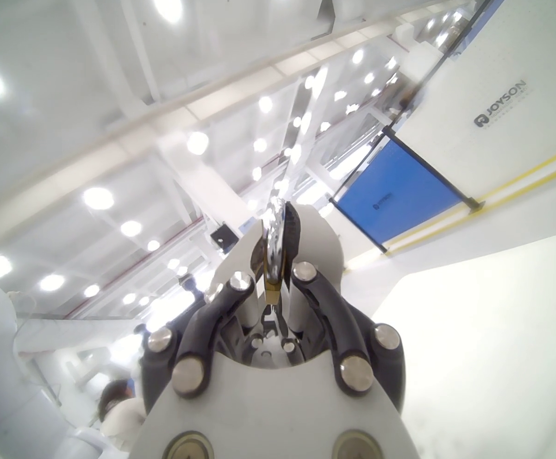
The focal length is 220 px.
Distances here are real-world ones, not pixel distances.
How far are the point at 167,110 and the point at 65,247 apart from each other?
8.327 feet

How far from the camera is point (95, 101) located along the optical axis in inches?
85.64

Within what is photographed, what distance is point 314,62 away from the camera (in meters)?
3.041

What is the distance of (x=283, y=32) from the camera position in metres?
2.994

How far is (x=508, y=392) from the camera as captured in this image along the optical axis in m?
0.220

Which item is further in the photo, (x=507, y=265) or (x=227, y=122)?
(x=227, y=122)

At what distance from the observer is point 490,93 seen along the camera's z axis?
143.9 centimetres

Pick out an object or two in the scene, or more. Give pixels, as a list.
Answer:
- lock [270, 270]

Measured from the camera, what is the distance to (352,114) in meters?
5.424

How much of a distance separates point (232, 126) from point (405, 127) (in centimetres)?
249.1

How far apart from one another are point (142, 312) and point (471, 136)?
728.9cm

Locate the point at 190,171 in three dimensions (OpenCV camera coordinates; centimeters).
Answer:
(-112.7, -73.3, 280.0)

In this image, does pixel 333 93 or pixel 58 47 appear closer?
pixel 58 47

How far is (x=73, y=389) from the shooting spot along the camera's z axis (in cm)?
371.7

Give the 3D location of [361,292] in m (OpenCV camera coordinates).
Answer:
(1.088, 0.832, 2.934)

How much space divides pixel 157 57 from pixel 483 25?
286.2cm

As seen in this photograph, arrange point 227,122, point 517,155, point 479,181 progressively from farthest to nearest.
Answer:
point 227,122, point 479,181, point 517,155

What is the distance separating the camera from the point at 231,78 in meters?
2.720
